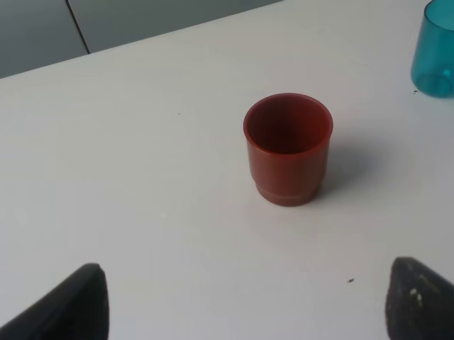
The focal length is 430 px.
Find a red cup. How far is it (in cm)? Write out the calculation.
Location: (287, 127)
Endpoints: (288, 93), (288, 205)
Size in the image = 205 − 93 = 112 px
Physical size ≈ 10.8 cm
Distance = focal length × physical size ÷ size in the image = 430 × 10.8 ÷ 112 = 41.5 cm
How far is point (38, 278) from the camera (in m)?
0.41
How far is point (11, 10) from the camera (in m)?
0.68
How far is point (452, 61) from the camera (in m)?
0.46
